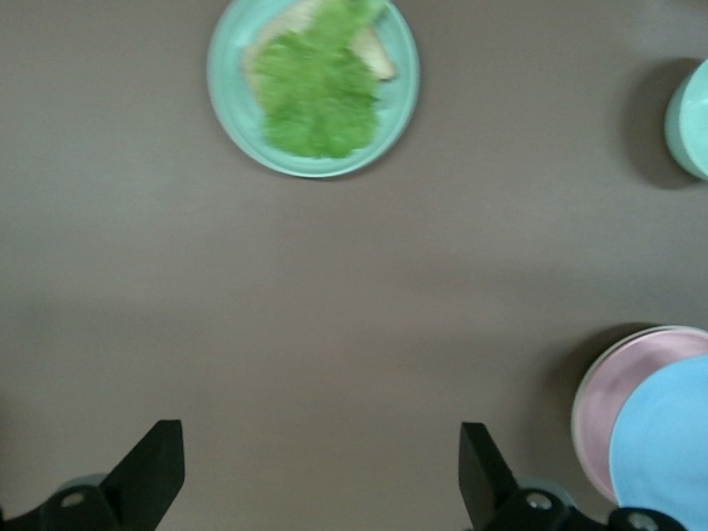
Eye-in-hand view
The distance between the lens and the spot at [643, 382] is 45.3 centimeters.
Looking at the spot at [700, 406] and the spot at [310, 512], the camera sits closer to the spot at [700, 406].
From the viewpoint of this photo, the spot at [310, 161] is 48.0 centimeters away.
